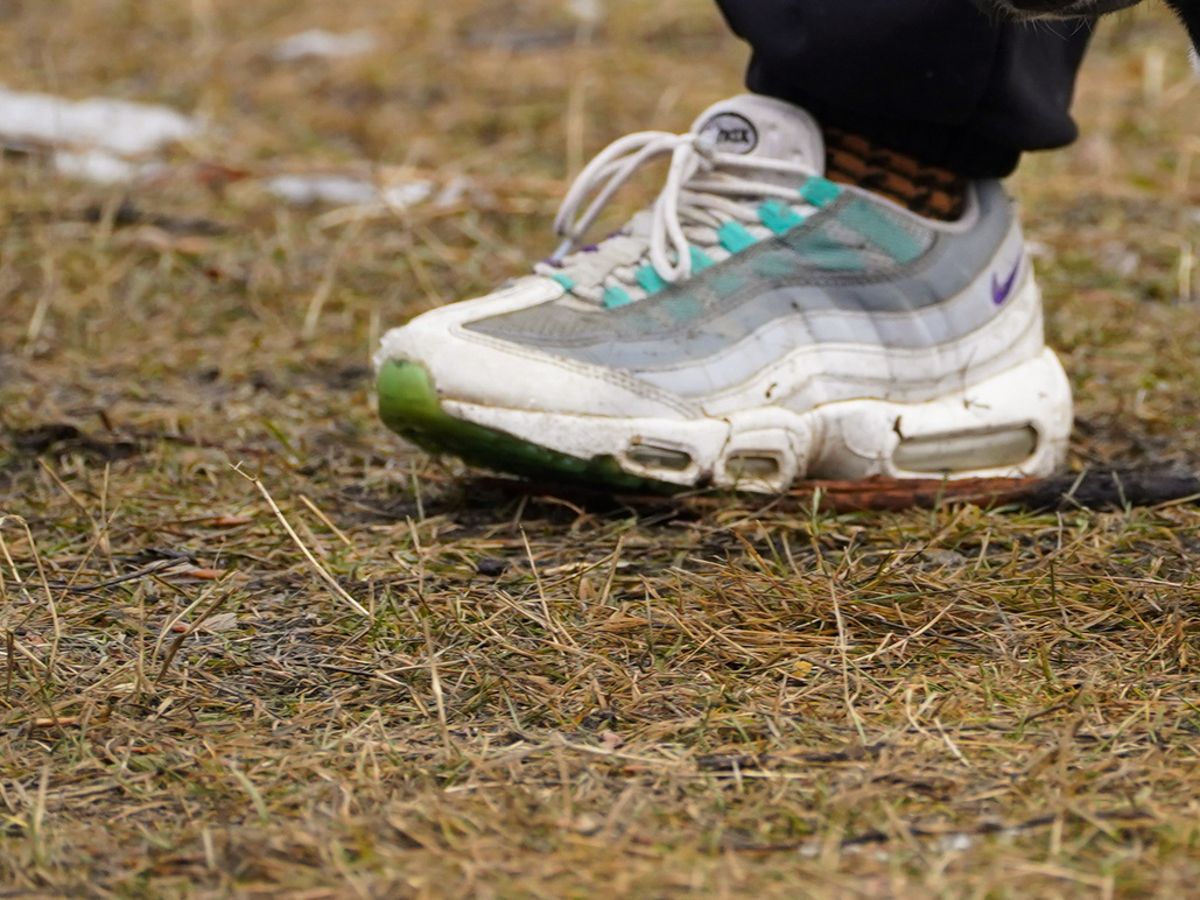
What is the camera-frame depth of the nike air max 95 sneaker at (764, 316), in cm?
569.0
